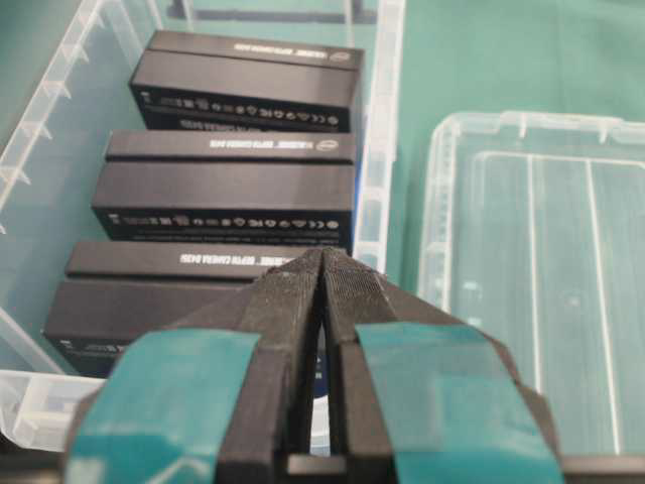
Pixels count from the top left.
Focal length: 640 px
In this picture, how far from the camera is pixel x=589, y=312? 16.8 in.
Determine whether pixel x=185, y=121 is located at a distance greater than 36 in from the camera. No.
Can you tell how far pixel x=134, y=170 is from the camera? 13.9 in.
the depth at pixel x=605, y=374? 15.8 in.
